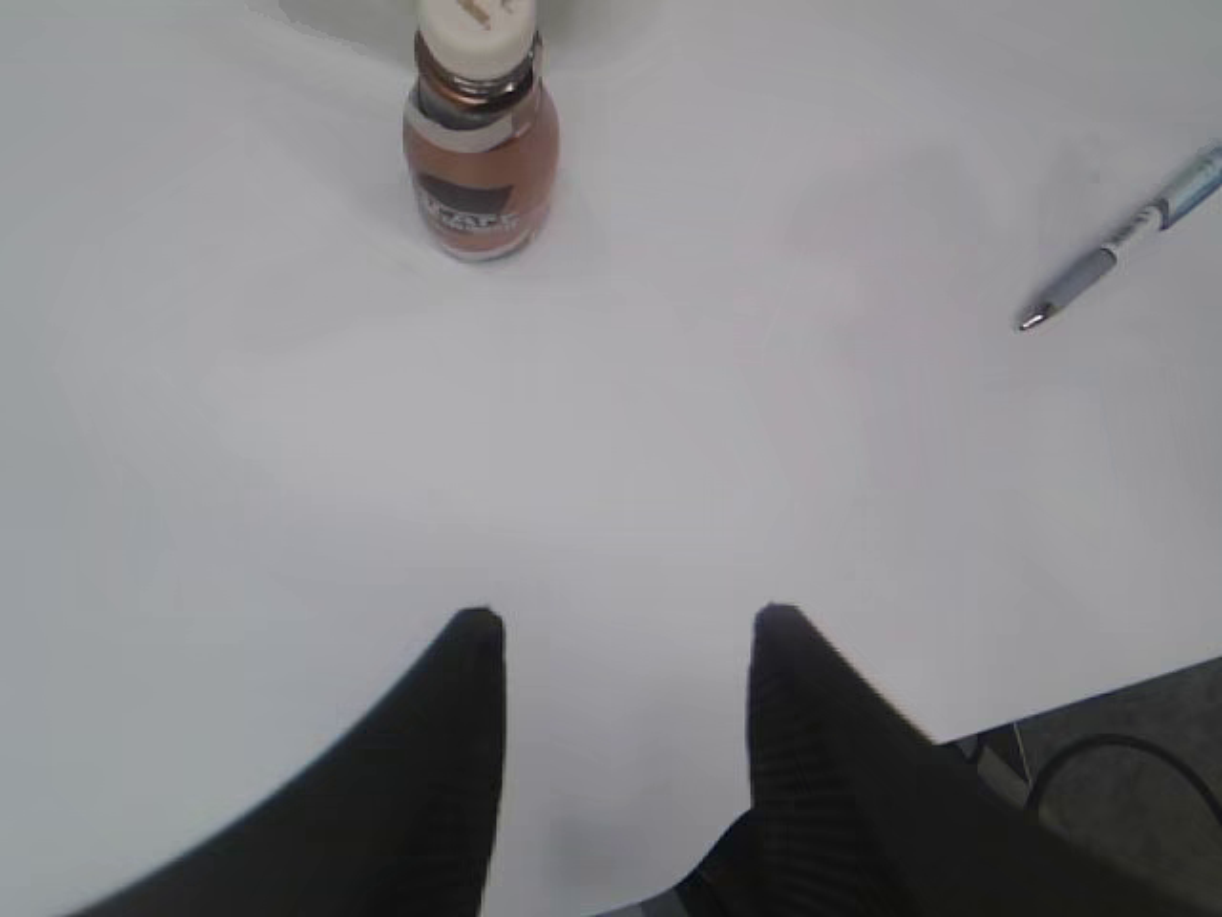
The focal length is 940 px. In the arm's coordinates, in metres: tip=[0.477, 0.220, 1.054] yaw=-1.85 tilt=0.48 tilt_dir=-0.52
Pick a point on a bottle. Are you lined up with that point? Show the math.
Bottle: at (482, 125)
Spot straight below the gripper: (537, 564)
Offset right in the picture ≈ -0.024 m
Offset up in the picture ≈ 0.143 m
Picture right, in the arm's axes = (cos(yaw), sin(yaw)) = (cos(-1.85), sin(-1.85)) = (-0.276, -0.961)
Picture up, in the arm's axes = (-sin(yaw), cos(yaw)) = (0.961, -0.276)
Move = offset right × picture right + offset up × picture up = -0.024 × (-0.276, -0.961) + 0.143 × (0.961, -0.276) = (0.144, -0.016) m
New position = tip + move = (0.477, 0.220) + (0.144, -0.016) = (0.621, 0.204) m
Distance to move = √(0.144² + (-0.016)²) = 0.145 m
Lined up (within 0.02 m)? 0.145 ≥ 0.02, so no
